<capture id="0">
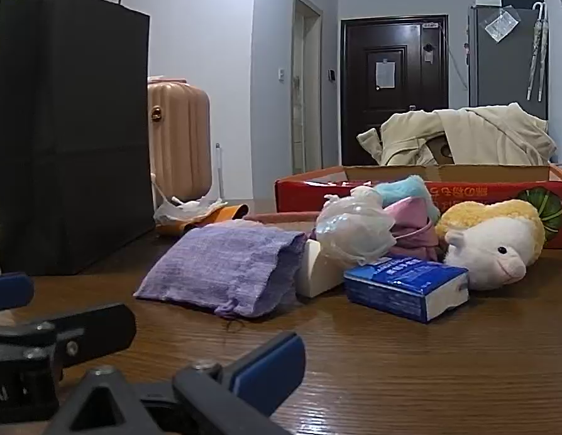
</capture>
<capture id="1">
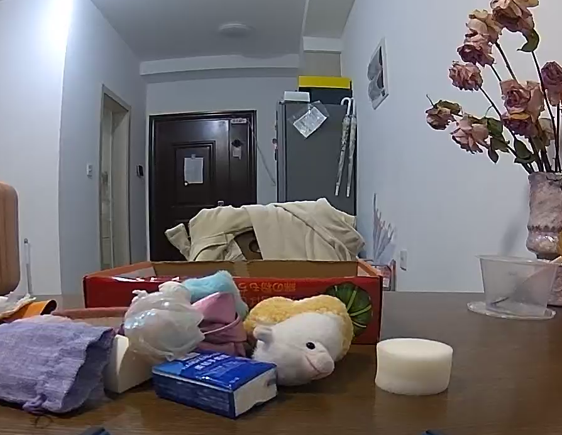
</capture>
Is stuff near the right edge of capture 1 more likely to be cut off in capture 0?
Yes.

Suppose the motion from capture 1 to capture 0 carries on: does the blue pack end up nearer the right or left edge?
Right.

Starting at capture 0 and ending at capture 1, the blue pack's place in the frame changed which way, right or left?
Left.

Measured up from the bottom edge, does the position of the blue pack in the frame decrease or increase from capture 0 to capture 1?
Decrease.

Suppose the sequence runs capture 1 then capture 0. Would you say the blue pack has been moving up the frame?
Yes.

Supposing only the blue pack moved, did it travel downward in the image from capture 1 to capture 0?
No.

